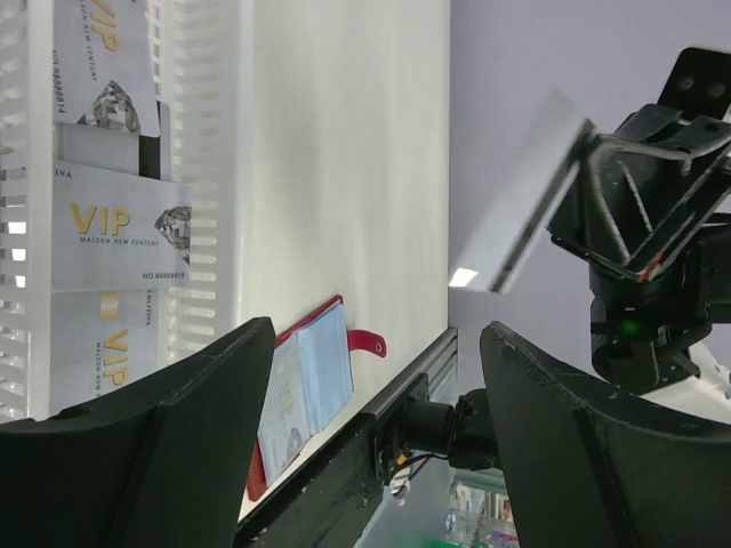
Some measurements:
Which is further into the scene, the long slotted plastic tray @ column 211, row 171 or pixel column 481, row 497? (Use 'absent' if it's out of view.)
pixel column 481, row 497

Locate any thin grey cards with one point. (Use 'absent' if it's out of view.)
column 120, row 242

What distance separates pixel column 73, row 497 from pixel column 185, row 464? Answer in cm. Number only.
2.8

